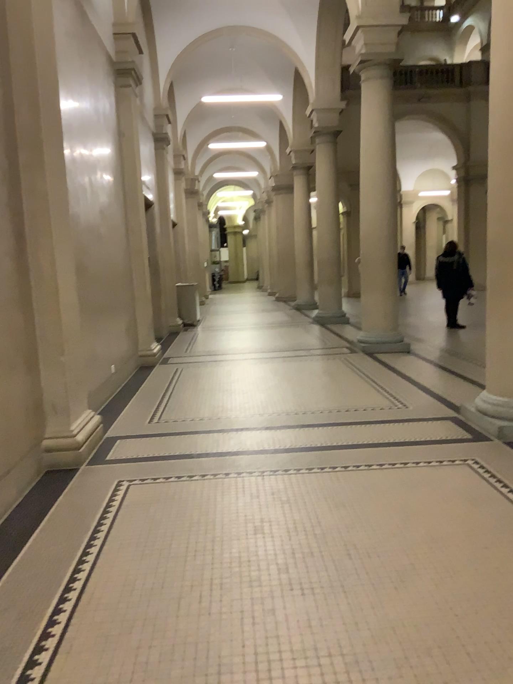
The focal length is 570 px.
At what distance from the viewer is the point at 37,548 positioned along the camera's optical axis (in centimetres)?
289

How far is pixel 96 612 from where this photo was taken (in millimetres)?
2334

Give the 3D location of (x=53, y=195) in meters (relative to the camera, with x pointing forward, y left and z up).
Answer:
(4.02, 1.43, 0.99)

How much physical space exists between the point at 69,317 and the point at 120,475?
4.05ft

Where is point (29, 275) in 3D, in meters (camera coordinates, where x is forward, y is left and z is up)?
(3.81, 1.52, 0.40)

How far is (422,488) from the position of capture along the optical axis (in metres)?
3.40

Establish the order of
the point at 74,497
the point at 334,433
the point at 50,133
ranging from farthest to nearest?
the point at 334,433
the point at 50,133
the point at 74,497

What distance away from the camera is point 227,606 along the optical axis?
2.32 m

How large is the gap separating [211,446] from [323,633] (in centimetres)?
233

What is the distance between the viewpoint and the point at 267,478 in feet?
12.1

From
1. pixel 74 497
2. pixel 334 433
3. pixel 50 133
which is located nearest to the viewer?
pixel 74 497

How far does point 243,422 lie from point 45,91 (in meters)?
2.97

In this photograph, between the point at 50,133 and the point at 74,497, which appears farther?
the point at 50,133

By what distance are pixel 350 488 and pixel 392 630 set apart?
1350 millimetres

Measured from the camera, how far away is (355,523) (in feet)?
9.86

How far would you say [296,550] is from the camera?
2746 millimetres

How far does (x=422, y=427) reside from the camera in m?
4.57

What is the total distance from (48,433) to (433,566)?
2.73 metres

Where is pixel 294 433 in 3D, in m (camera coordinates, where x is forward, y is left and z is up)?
(4.61, -0.31, -0.80)

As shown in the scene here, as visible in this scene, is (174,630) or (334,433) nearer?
(174,630)

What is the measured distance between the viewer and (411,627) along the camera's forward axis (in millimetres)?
2135

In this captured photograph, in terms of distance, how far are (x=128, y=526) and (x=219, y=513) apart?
1.65 feet
